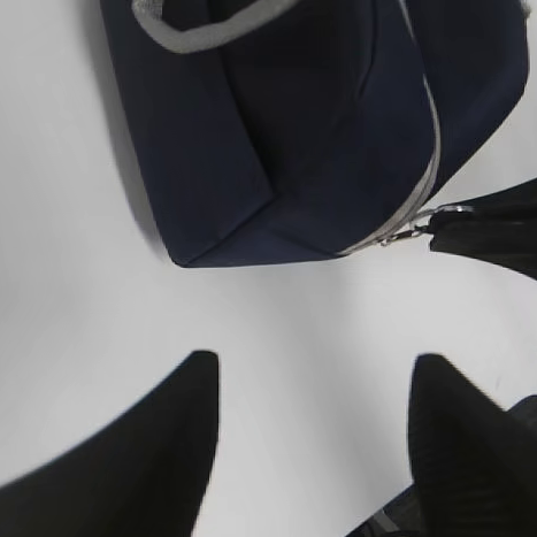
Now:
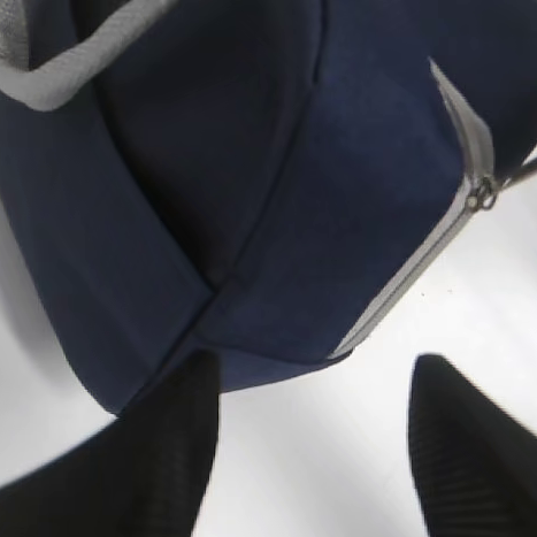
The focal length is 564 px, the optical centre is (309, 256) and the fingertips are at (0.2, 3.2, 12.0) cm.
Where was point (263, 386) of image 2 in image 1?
[288, 265]
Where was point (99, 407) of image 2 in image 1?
[171, 261]
